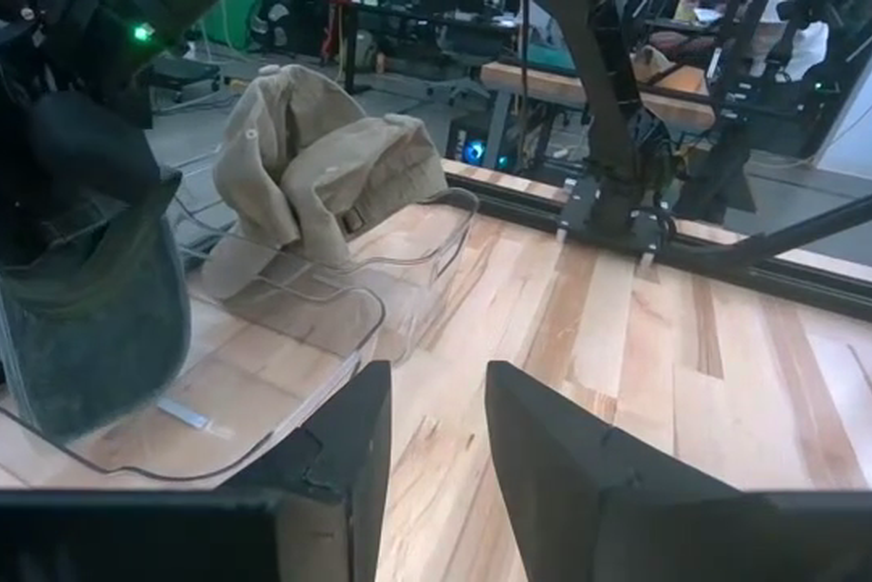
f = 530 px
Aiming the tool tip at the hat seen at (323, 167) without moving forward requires 61 mm to the left and 15 mm up.
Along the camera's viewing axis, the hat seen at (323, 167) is 372 mm out.
